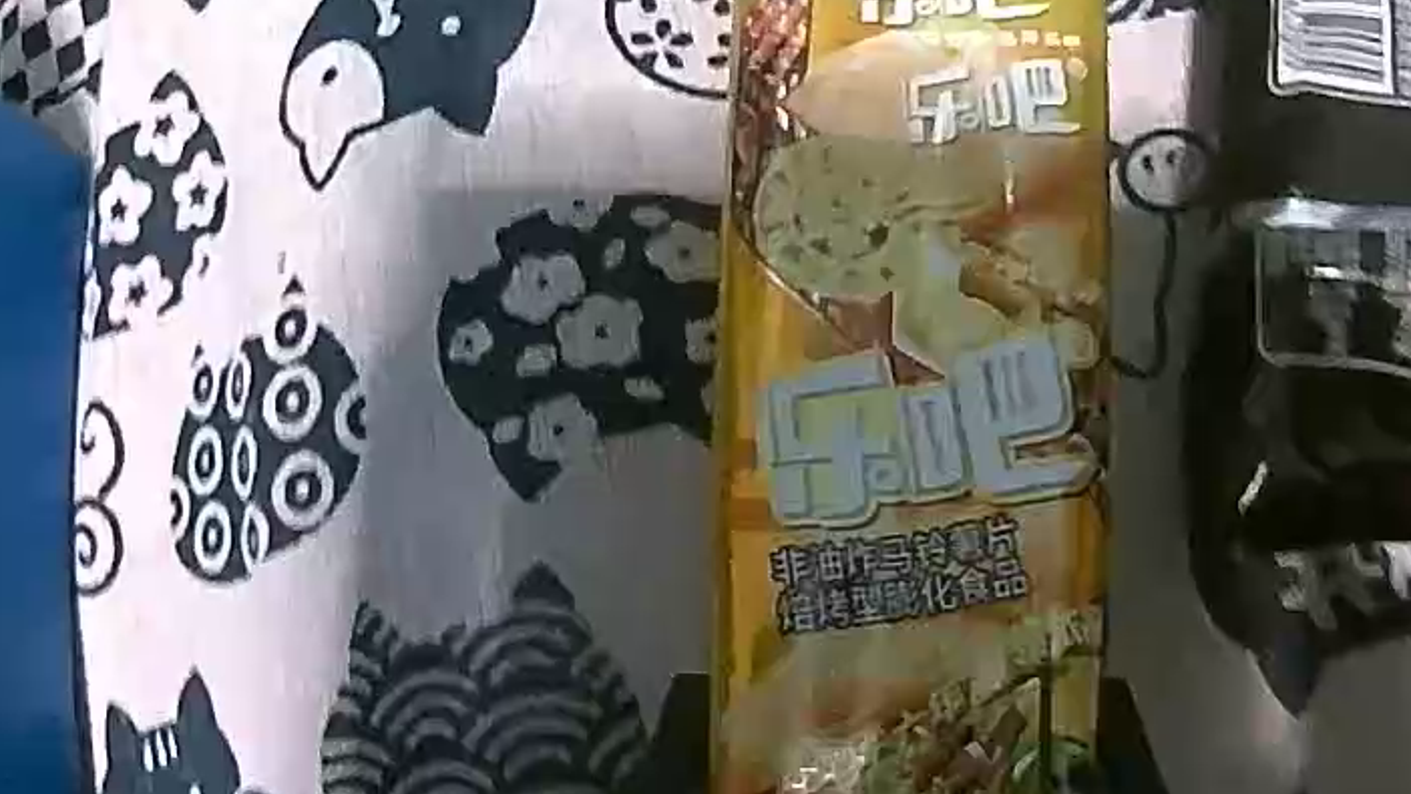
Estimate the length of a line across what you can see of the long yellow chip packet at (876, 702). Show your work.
True size ≈ 3.3 cm
Endpoints: (716, 698), (1096, 709)
Size in pixels = √((1096 − 716)² + (709 − 698)²) = 380 px
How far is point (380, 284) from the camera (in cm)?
14.3
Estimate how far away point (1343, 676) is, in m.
0.139
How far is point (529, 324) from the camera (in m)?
0.140
